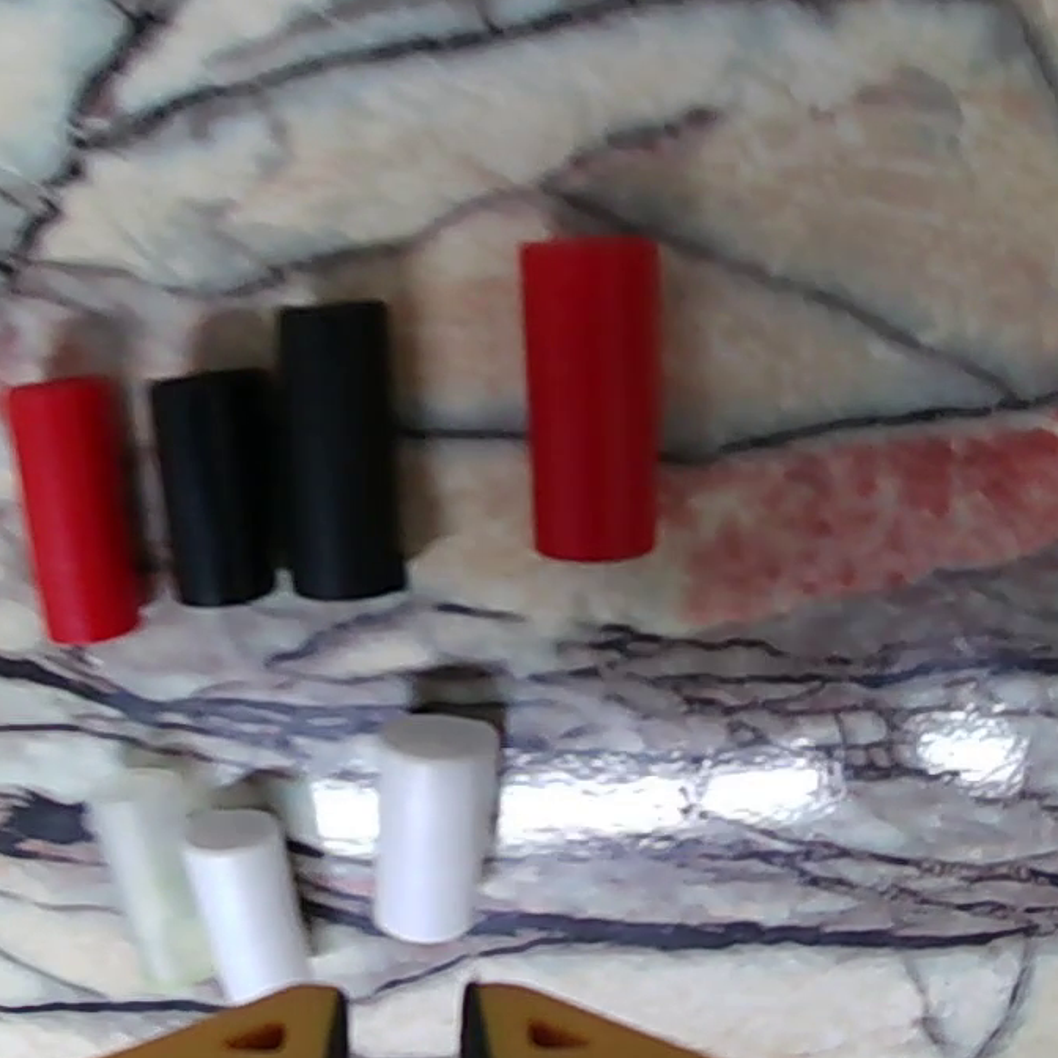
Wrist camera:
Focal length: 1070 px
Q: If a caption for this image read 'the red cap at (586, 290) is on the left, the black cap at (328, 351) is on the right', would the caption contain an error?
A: yes
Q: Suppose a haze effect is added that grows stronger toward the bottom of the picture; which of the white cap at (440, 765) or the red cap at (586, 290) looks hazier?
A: the white cap
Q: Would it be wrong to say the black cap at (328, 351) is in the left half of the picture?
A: no
